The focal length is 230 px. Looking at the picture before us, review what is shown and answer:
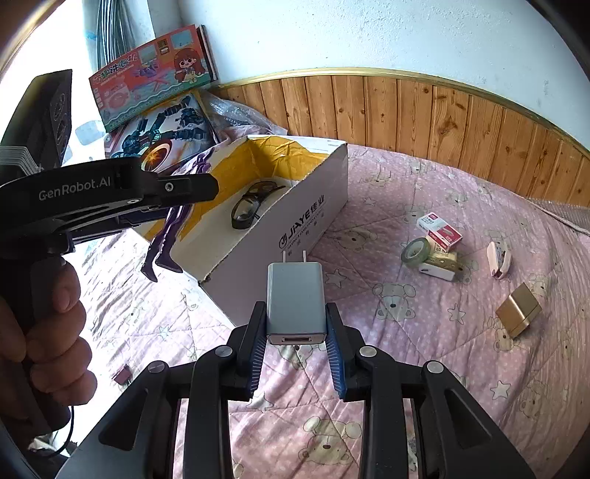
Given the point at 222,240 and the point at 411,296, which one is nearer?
the point at 411,296

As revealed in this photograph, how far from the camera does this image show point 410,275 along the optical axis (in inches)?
11.19

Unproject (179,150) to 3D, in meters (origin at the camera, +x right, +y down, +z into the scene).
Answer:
(-0.391, -0.336, 0.647)

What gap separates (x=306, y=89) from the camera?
21.64 inches

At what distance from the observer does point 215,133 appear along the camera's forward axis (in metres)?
0.685

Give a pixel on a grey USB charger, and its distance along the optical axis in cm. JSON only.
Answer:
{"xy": [295, 294], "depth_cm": 11.4}

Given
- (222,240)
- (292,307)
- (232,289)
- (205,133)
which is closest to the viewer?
(292,307)

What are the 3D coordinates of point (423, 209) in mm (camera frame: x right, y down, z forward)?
(240, -76, 370)

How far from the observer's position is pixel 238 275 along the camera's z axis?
0.688 feet

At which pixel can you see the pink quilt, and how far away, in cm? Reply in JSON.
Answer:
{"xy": [405, 349], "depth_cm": 21.8}

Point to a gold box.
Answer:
[518, 309]

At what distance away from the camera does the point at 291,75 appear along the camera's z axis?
1.761 ft

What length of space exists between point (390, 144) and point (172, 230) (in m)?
0.599

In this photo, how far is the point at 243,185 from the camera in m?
0.473

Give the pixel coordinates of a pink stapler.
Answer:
(497, 259)

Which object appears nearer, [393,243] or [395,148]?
[393,243]

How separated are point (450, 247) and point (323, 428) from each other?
0.274 metres

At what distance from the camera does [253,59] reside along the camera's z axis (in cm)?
55.0

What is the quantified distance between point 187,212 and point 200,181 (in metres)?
0.022

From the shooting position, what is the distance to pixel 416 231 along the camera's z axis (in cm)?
33.6

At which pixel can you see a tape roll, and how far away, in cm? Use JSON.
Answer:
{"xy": [415, 251], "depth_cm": 28.5}

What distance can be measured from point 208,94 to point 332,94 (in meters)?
0.498
